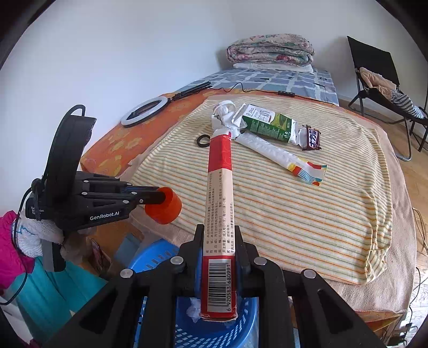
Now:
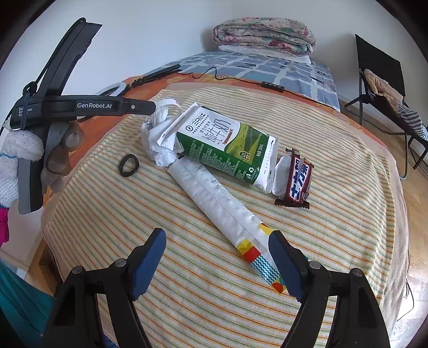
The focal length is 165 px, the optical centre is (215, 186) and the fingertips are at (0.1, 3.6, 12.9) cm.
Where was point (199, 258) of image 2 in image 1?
[268, 176]
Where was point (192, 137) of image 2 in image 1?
[252, 118]
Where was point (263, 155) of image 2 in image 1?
[291, 127]
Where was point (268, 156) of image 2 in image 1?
[293, 128]
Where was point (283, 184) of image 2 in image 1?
[304, 142]
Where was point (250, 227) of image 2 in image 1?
[292, 158]
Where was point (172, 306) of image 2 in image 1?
[257, 206]
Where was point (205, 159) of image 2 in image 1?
[260, 129]
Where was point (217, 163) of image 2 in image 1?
[267, 131]
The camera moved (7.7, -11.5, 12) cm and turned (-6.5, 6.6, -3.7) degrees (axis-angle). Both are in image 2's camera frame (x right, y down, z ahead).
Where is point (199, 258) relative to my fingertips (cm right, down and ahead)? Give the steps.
Same point in image 1: (268, 176)
Lens distortion: small
Corrected for the turn = (268, 176) rotated by (6.5, -6.6, 3.7) degrees = (249, 160)
Disparity in y = 160 − 258 = -98 px
Pixels from centre = 160 − 186 = -26 px
Depth = (focal length × move down − pixels from centre × move ahead) / disparity = (165 × (-11.5) − (-26) × 12) / (-98) = (-1897.5 − (-312)) / (-98) = -1585.5 / (-98) = 16.2 cm
Right of the camera ≈ -1.6 cm
Down from the camera ≈ 7.7 cm
Offset = (right, down, depth) − fingertips = (-1.6, 7.7, 16.2) − (0.1, 3.6, 12.9) = (-1.7, 4.1, 3.3) cm
Between the fingers? no
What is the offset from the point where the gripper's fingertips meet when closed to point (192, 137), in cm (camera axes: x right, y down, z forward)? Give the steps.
Same point in image 1: (252, 118)
Lens distortion: too large to triangulate
Depth ≈ 18.3 cm
Right of the camera ≈ -2.7 cm
Down from the camera ≈ -5.5 cm
Offset = (right, down, depth) − fingertips = (-2.7, -5.5, 18.3) − (0.1, 3.6, 12.9) = (-2.8, -9.1, 5.4) cm
Between the fingers? no
